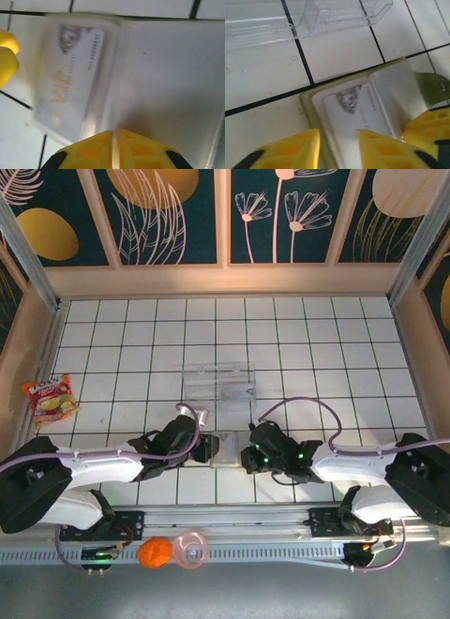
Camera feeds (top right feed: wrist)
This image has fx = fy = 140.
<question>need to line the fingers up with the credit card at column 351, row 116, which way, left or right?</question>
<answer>Right</answer>
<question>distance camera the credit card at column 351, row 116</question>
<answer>About 126 millimetres</answer>
